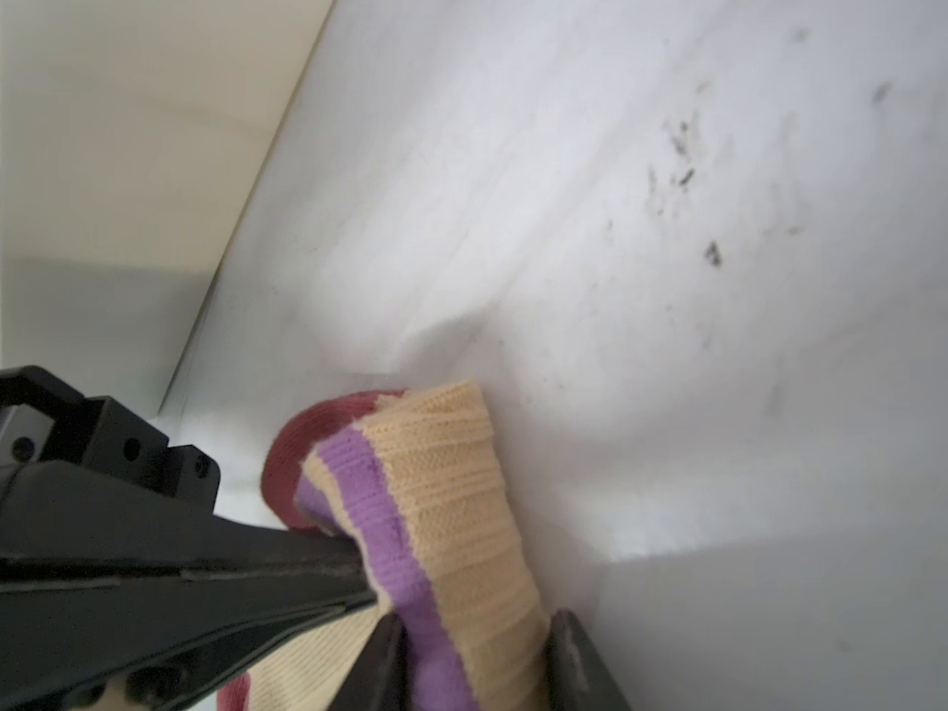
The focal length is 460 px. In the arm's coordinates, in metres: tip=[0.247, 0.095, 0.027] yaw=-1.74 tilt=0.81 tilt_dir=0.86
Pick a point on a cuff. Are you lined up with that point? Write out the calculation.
Cuff: pixel (458, 556)
Going straight down, the gripper lands at: (468, 638)
Error right in the picture ≈ 0.002 m
Error up in the picture ≈ 0.019 m
Picture right, in the arm's axes = (cos(yaw), sin(yaw)) = (cos(-1.74), sin(-1.74)) = (-0.168, -0.986)
Picture up, in the arm's axes = (-sin(yaw), cos(yaw)) = (0.986, -0.168)
Move = error right * picture right + error up * picture up = 0.002 * (-0.168, -0.986) + 0.019 * (0.986, -0.168) = (0.018, -0.005) m
New position = tip + move = (0.247, 0.095) + (0.018, -0.005) = (0.265, 0.090) m
Length of the move = sqrt(0.018^2 + (-0.005)^2) = 0.019 m
Lined up (within 0.02 m)? 0.019 < 0.02, so yes
